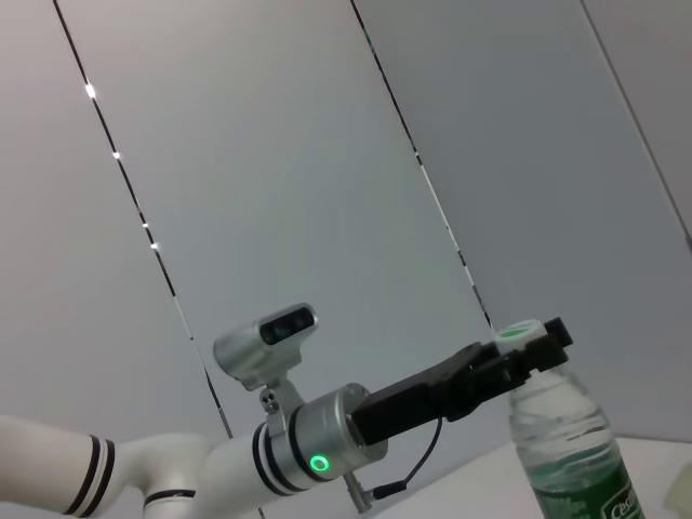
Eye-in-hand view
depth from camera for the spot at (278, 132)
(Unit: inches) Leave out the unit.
35.0
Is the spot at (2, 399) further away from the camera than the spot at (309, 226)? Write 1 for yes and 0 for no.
0
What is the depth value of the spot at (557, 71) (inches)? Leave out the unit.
25.4
